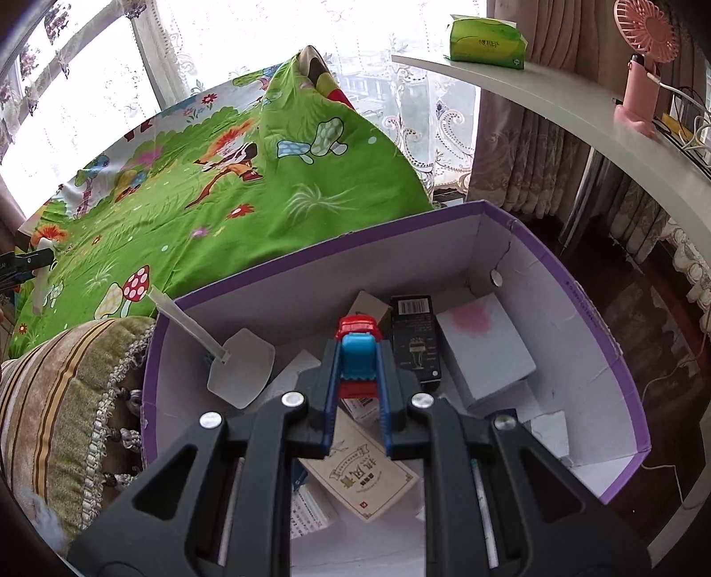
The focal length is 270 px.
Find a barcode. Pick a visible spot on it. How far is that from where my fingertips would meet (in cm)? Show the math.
Where the fingertips would meet: pixel (362, 351), depth ≈ 12.9 cm
Barcode: pixel (416, 305), depth ≈ 24.4 cm
Forward = object depth - fingertip depth = 24.4 - 12.9 = 11.5 cm
Right of the fingertips ≈ 5.0 cm
Down from the fingertips ≈ -1.0 cm
Total distance = √(forward² + right² + down²) = √(11.5² + 5.0² + (-1.0)²) = 12.6 cm
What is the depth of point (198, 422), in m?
0.062
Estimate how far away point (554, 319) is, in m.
0.170
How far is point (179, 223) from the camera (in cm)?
28.9
